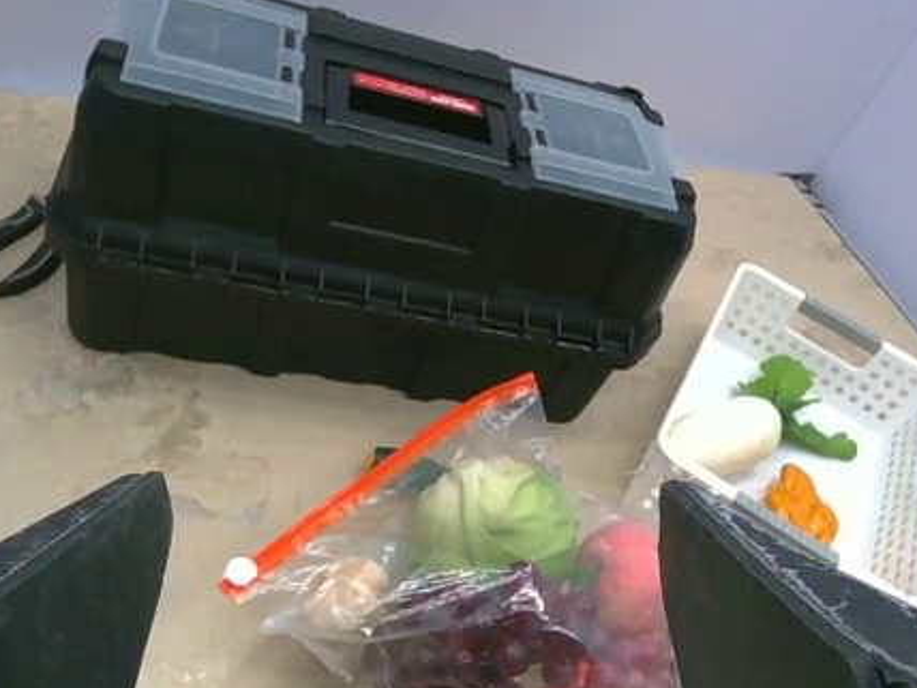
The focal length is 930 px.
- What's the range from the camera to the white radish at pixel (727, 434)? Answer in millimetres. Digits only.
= 718
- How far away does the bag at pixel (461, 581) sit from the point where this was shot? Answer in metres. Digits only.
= 0.481
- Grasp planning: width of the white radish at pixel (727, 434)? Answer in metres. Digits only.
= 0.057
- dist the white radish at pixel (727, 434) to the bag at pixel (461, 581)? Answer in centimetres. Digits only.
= 31.9
